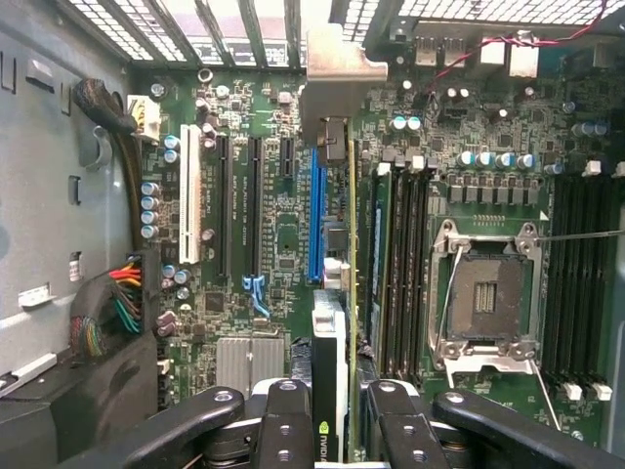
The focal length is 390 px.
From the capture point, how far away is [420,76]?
0.805 feet

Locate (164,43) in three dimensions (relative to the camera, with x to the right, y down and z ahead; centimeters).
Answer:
(-8.1, -10.7, 20.9)

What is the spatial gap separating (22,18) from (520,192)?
10.88 inches

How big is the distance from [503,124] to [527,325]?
13.8cm

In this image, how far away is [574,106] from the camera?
253mm

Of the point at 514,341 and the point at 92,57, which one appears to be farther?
the point at 514,341

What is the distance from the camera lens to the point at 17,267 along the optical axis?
15.4 cm

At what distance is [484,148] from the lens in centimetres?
25.4

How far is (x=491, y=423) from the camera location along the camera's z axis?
0.092m

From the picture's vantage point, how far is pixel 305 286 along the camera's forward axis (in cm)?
25.7

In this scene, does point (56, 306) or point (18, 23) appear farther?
point (56, 306)

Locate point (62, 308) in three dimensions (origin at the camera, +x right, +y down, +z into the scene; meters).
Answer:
(-0.119, 0.033, 0.182)

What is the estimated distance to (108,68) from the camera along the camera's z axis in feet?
0.714

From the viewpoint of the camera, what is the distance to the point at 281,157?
0.245m

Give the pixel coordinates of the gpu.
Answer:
(331,337)

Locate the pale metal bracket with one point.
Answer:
(337,83)

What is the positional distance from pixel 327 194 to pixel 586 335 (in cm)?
20.4

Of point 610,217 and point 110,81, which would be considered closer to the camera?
point 110,81

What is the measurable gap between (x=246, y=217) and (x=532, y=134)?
198 mm

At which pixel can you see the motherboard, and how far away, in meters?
[263,245], 0.255 meters
